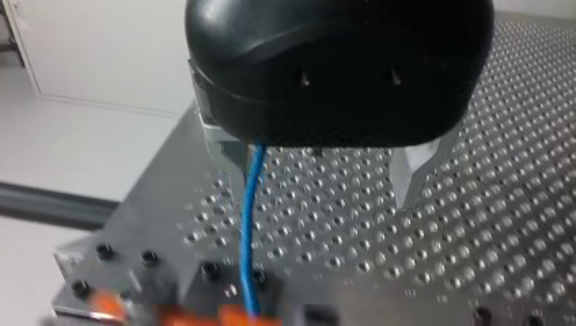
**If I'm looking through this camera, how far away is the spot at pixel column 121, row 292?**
25.2 cm

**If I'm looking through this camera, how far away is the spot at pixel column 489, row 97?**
49.2 cm

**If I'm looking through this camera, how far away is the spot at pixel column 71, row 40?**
146.7 cm

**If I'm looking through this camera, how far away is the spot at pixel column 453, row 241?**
30.7 cm

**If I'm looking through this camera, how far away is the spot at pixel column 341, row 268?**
28.0 cm

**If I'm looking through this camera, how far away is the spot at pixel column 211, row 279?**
25.9 cm

